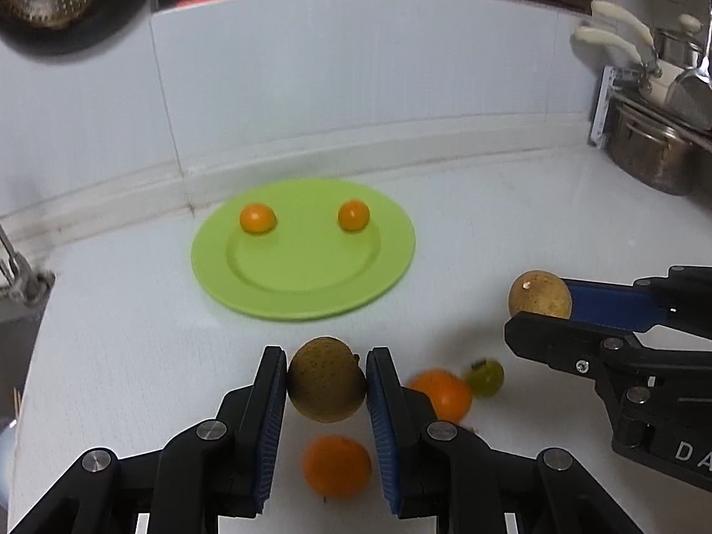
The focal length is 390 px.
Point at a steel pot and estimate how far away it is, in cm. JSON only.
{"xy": [646, 146], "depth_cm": 45.0}
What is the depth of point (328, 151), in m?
0.476
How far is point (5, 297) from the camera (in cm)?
36.3
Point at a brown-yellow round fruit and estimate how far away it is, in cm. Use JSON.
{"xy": [324, 373], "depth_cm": 11.1}
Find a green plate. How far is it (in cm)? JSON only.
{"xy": [307, 268], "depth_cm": 35.7}
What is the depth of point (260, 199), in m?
0.435
